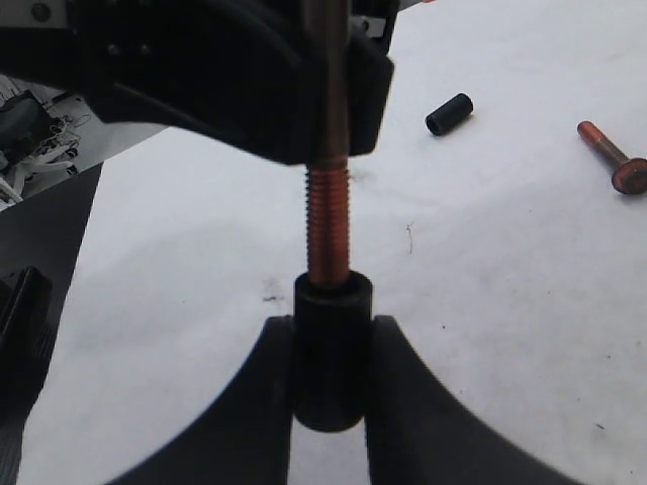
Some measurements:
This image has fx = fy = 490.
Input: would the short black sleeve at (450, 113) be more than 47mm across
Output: Nope.
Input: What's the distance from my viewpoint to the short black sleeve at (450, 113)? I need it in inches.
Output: 14.6in.
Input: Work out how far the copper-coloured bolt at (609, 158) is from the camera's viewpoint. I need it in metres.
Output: 0.292m.
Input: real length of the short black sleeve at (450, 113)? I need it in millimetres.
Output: 37mm.
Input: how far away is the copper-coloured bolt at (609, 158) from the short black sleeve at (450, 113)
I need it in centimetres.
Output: 11.6cm.
